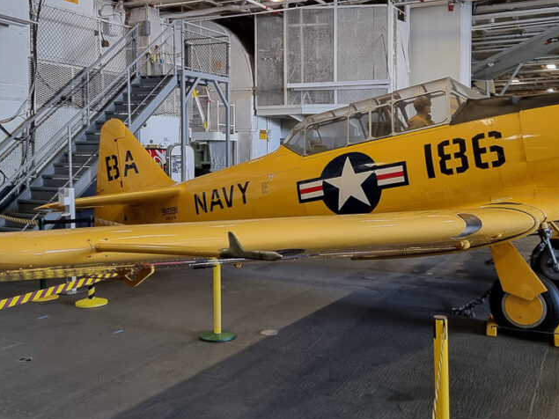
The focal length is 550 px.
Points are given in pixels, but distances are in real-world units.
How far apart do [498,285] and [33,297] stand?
14.8ft

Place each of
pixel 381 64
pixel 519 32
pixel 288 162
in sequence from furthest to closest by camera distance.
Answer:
pixel 519 32 > pixel 381 64 > pixel 288 162

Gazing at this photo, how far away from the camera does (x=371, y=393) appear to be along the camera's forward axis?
148 inches

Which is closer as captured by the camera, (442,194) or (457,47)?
(442,194)

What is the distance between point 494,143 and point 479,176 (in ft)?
1.02

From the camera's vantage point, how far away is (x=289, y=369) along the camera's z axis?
13.9 ft

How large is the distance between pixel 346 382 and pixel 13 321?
11.6 feet

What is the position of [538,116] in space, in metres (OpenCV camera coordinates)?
(2.22, -0.80, 4.70)

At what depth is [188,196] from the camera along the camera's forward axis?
6.73 metres

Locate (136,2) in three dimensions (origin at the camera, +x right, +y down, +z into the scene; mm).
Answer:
(-3525, -5136, 13584)

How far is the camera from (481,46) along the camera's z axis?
60.6ft

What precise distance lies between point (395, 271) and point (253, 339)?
11.7 ft

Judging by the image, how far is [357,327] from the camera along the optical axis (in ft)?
17.2

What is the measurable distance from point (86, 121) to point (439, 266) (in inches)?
264

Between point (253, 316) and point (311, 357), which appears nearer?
point (311, 357)

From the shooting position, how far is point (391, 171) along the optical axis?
5.18 meters

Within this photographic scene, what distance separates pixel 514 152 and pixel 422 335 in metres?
1.80

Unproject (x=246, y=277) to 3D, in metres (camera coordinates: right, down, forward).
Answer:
(-0.44, 0.93, 7.61)

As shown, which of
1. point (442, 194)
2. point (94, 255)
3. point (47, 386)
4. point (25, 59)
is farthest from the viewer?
point (25, 59)

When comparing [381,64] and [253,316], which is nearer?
[253,316]

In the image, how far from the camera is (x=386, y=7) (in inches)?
491

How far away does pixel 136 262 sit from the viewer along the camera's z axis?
9.74ft

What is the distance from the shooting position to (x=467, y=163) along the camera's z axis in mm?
4883
